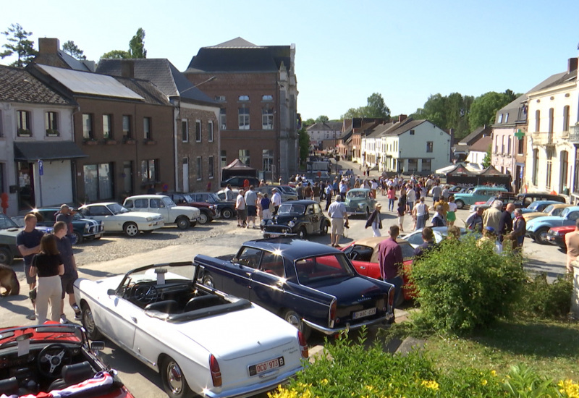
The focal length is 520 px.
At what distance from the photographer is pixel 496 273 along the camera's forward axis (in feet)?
23.4

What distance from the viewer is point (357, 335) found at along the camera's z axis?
869cm

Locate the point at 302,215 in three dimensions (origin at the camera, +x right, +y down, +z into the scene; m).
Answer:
(0.51, 0.62, 19.83)

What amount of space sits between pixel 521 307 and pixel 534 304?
46cm

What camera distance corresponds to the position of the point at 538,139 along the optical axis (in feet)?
135

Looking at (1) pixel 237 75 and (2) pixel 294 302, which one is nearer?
(2) pixel 294 302

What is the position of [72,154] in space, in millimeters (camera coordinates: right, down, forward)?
(-10921, -2243, 26281)

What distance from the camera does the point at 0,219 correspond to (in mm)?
15664

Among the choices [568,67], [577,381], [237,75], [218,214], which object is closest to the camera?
[577,381]

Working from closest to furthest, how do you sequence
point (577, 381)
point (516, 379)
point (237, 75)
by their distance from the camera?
1. point (516, 379)
2. point (577, 381)
3. point (237, 75)

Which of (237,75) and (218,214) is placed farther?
(237,75)

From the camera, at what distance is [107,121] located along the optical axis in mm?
30156

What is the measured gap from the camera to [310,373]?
4023mm

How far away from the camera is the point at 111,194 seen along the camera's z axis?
30.6 metres

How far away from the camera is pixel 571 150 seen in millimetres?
35969

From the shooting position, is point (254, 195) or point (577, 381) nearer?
point (577, 381)

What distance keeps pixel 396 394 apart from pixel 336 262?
5.47m

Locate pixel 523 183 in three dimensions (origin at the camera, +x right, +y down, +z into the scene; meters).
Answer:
(20.96, -1.39, 46.69)

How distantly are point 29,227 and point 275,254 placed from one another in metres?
4.60

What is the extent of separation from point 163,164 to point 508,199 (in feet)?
72.9

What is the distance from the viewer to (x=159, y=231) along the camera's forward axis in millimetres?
22188

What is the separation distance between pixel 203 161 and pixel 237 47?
2494 cm

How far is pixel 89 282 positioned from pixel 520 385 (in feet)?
22.3
